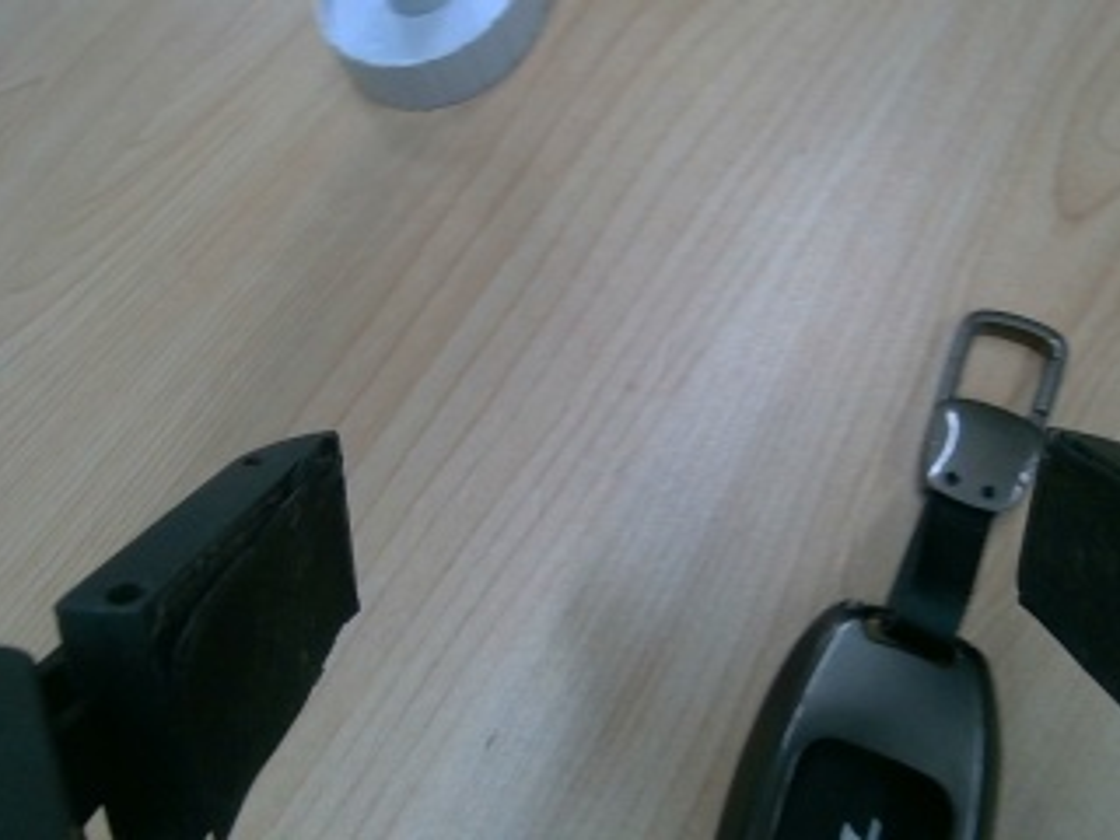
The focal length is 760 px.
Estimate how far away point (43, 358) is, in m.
0.202
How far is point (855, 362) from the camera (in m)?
0.162
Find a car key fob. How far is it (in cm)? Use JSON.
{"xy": [866, 764], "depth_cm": 12.5}
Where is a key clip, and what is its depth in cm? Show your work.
Pixel: (985, 442)
Opposite edges: (939, 396), (1044, 424)
Size in pixels = √((1044 − 939)² + (424 − 396)²) = 109 px
Real size ≈ 2.0 cm
Depth = focal length × real size / size in pixels = 760 × 2.0 / 109 = 13.9 cm
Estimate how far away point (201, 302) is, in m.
0.198
